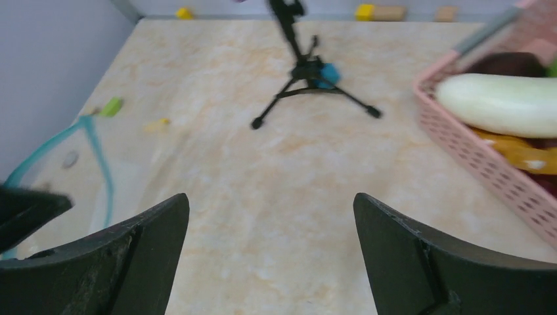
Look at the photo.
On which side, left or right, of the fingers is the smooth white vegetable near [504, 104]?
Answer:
right
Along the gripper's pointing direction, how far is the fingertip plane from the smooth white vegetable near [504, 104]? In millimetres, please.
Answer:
approximately 123 millimetres
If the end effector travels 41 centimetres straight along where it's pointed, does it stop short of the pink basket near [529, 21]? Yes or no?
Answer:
no
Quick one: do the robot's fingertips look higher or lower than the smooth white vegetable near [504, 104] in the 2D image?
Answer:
lower
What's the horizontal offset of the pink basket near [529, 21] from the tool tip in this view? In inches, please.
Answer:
right by 11.5 inches
